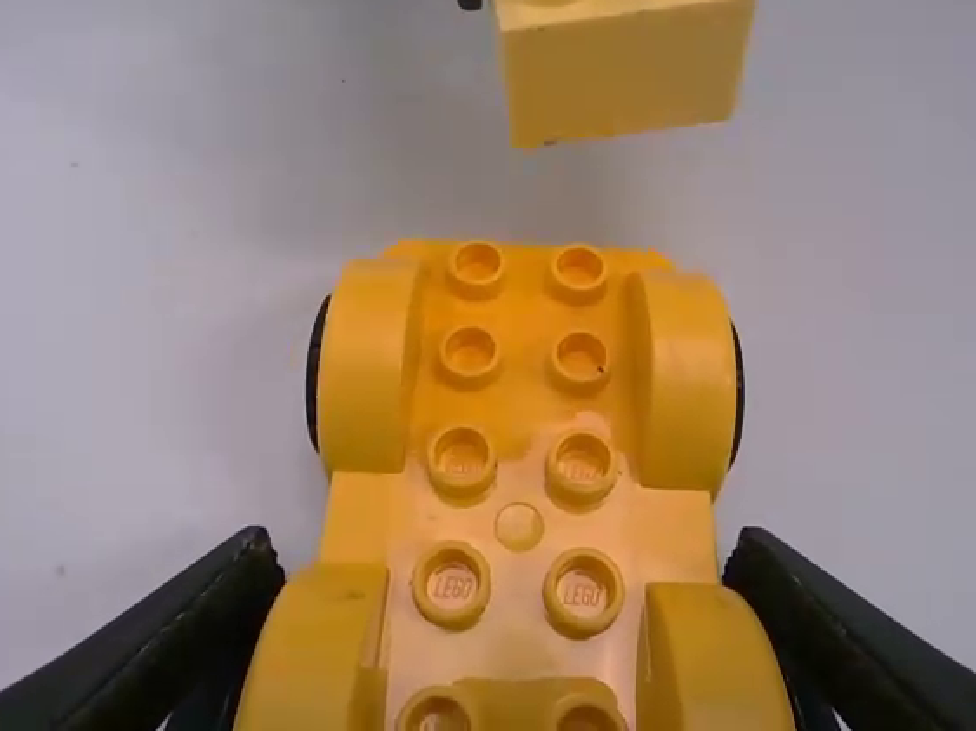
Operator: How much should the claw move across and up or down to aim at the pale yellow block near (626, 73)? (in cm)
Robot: 1.6cm to the right and 6.3cm up.
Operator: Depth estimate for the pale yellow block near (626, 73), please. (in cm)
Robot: 8.7cm.
